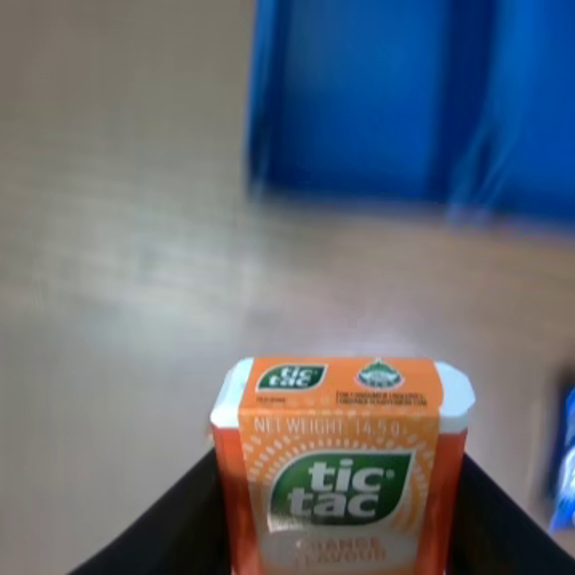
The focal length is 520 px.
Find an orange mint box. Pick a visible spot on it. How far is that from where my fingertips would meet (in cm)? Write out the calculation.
Where the fingertips would meet: pixel (329, 480), depth ~ 9.6 cm
Orange mint box: pixel (341, 430), depth ~ 6.9 cm
Ahead = object depth - fingertip depth = 6.9 - 9.6 = -2.7 cm
Right of the fingertips ~ 0.2 cm
Down from the fingertips ~ -1.7 cm
Straight-line distance = sqrt(ahead**2 + right**2 + down**2) = sqrt((-2.7)**2 + 0.2**2 + (-1.7)**2) = 3.2 cm
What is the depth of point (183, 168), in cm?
26.3
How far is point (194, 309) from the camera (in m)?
0.267
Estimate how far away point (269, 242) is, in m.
0.269
